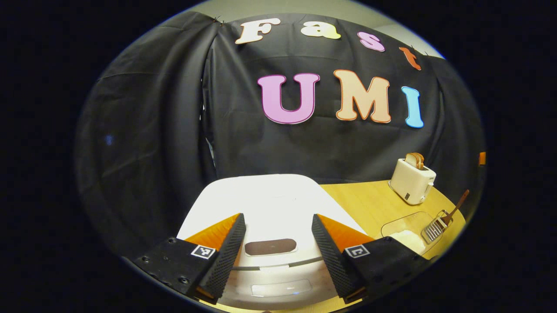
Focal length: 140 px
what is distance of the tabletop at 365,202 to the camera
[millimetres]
436 millimetres
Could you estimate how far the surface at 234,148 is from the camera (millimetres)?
667 millimetres
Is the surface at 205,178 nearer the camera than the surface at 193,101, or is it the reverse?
the surface at 193,101
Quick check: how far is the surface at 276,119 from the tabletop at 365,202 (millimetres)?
560 millimetres
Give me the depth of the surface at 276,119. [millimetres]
623 millimetres
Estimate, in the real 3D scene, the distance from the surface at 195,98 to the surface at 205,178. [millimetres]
461 millimetres
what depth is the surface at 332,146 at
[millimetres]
628 millimetres
